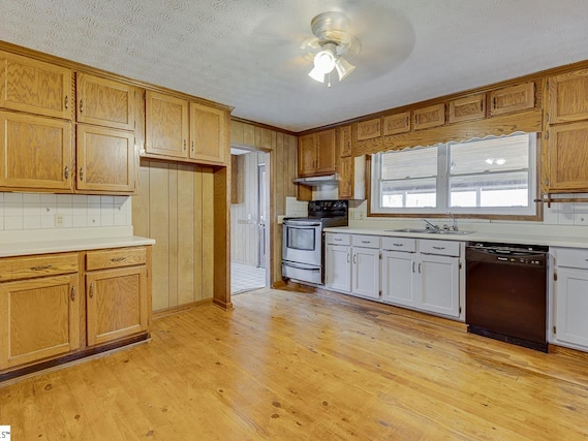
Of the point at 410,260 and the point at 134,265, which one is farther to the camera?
the point at 410,260

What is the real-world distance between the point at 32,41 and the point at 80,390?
2463 millimetres

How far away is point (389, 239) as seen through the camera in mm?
3603

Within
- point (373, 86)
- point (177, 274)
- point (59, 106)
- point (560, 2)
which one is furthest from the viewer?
point (177, 274)

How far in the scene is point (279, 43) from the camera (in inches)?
91.6

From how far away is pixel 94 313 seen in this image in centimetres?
252

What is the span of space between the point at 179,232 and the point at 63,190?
1.31 metres

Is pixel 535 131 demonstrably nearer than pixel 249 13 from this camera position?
No

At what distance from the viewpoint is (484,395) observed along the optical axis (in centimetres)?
204

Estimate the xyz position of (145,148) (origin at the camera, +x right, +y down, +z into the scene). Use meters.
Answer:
(-1.44, -0.70, 3.08)

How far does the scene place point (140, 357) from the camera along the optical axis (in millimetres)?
2561

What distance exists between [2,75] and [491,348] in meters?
4.39

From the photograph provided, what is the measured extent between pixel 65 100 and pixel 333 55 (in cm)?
216

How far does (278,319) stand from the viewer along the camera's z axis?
3398 millimetres

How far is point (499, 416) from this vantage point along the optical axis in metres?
1.83

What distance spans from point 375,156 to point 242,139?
1851mm

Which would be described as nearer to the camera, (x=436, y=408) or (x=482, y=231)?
(x=436, y=408)

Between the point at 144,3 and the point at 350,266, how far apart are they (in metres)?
3.24

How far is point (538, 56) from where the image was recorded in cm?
253

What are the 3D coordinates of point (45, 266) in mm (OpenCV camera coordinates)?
(-1792, 336, 2290)

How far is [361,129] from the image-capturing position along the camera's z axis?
4.21m

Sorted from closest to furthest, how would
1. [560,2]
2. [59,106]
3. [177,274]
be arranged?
[560,2]
[59,106]
[177,274]

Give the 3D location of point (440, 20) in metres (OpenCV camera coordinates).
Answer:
(0.94, -1.29, 2.04)
